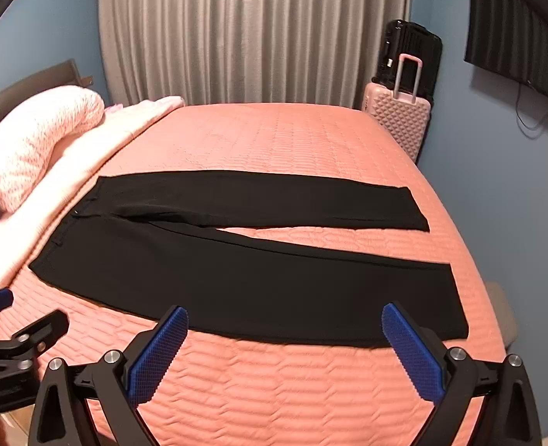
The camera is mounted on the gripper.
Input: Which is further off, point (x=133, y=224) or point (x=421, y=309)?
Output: Point (x=133, y=224)
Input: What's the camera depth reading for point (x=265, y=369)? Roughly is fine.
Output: 11 inches
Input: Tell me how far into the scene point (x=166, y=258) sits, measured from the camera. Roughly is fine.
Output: 16 inches
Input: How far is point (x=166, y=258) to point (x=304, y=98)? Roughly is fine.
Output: 62 inches
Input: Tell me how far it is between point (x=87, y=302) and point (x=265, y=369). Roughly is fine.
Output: 13 inches
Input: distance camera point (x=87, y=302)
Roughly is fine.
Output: 13 inches
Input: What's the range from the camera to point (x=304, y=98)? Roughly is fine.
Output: 63 inches
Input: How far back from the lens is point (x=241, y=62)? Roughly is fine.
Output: 56 inches
